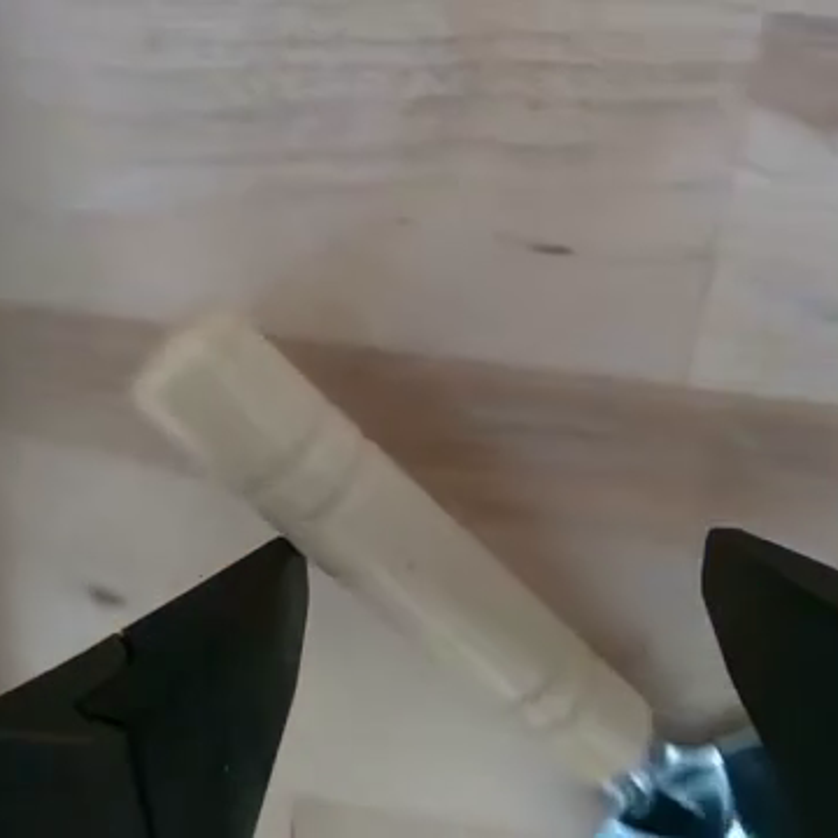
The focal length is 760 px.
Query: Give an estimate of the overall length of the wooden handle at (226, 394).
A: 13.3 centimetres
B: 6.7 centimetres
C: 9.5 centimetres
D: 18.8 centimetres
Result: C
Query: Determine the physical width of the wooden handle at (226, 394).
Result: 1.7 centimetres.
